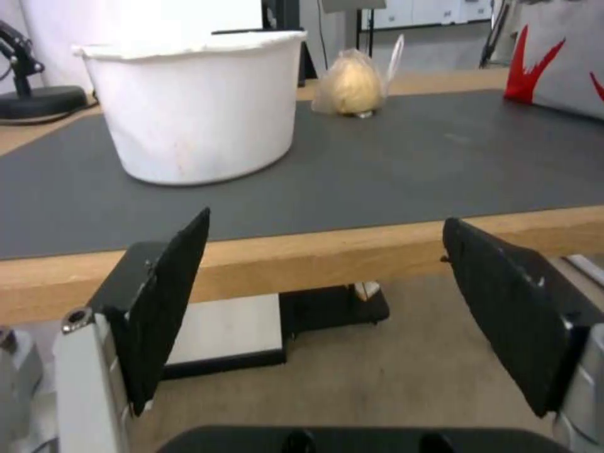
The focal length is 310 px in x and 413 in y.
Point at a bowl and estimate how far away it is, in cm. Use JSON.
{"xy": [195, 107], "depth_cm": 25.2}
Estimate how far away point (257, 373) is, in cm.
111.2
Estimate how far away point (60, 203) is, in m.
0.27
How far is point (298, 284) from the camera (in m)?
0.22
